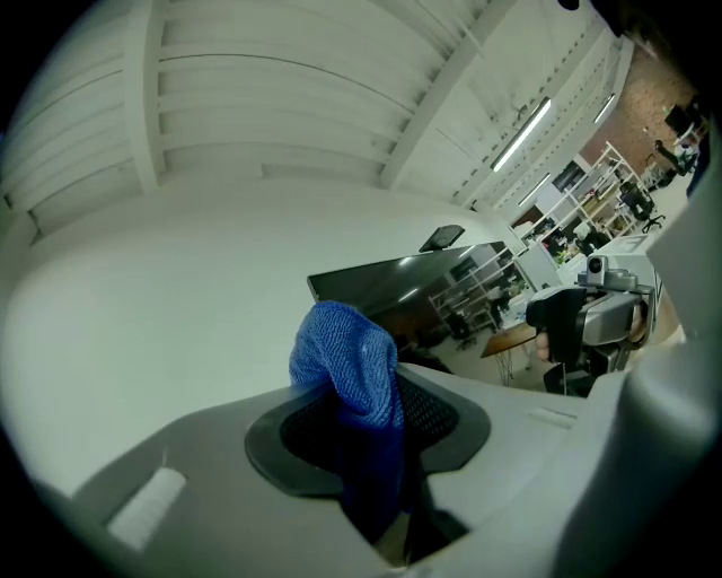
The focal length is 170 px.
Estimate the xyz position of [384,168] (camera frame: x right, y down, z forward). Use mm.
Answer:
(190, -1116, 1452)

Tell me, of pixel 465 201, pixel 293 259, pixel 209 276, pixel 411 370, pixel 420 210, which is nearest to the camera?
pixel 411 370

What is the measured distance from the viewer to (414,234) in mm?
1295

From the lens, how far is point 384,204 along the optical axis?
4.376 feet

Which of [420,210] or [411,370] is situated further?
[420,210]

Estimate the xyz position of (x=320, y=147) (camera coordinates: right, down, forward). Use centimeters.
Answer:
(-31.8, -100.4, 102.7)

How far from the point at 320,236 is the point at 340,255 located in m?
0.152

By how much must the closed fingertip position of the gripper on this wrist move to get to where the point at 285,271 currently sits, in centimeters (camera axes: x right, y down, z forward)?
(-35.7, -11.0, 60.6)

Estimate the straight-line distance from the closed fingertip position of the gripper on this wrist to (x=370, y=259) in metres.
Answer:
0.878

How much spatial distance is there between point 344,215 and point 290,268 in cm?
54.0

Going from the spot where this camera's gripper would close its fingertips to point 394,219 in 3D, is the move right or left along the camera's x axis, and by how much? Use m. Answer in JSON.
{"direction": "right", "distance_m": 0.227}

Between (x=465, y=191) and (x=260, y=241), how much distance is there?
2.956m

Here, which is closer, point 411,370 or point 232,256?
point 411,370

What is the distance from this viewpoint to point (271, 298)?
63.7 centimetres

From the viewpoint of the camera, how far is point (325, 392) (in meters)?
0.076

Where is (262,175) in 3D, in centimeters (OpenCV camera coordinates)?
(-68.7, -73.3, 92.9)

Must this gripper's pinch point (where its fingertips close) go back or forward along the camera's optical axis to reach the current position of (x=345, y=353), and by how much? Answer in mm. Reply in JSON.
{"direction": "back", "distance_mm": 27}

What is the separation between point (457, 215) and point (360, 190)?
155.1 cm

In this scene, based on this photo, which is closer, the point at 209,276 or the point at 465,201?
the point at 209,276

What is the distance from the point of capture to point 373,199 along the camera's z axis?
131.9 centimetres

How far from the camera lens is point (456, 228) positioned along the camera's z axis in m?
0.587

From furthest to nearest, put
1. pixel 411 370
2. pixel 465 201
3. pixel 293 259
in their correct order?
pixel 465 201
pixel 293 259
pixel 411 370

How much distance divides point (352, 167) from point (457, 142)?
1.308m

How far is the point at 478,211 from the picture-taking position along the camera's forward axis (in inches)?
118.73

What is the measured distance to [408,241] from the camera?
1.208 metres

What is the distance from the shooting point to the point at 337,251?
2.927 feet

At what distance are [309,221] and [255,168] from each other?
603 millimetres
